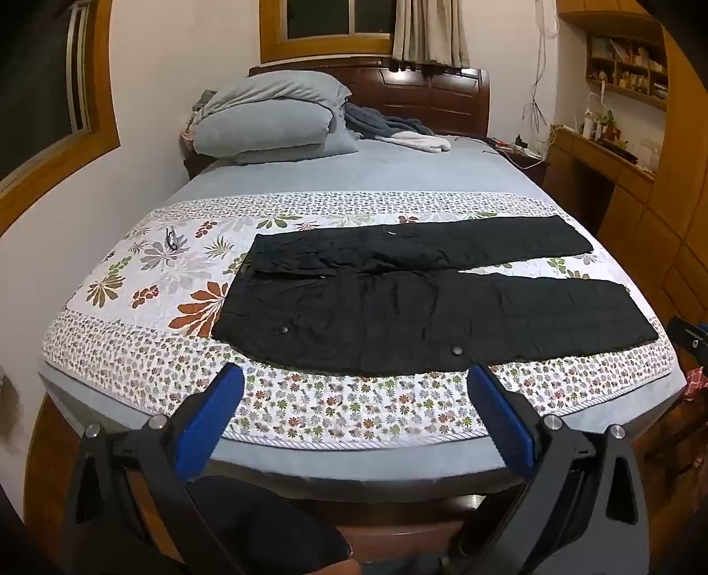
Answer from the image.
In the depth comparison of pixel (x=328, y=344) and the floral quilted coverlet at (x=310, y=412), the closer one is the floral quilted coverlet at (x=310, y=412).
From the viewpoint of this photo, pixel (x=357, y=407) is 14 inches away.
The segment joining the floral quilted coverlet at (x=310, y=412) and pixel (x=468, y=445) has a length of 9 inches.
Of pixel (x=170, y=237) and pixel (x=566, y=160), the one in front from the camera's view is pixel (x=170, y=237).
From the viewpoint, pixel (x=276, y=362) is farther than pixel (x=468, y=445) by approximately 3 inches.
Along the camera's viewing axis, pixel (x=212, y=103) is 38 inches out.
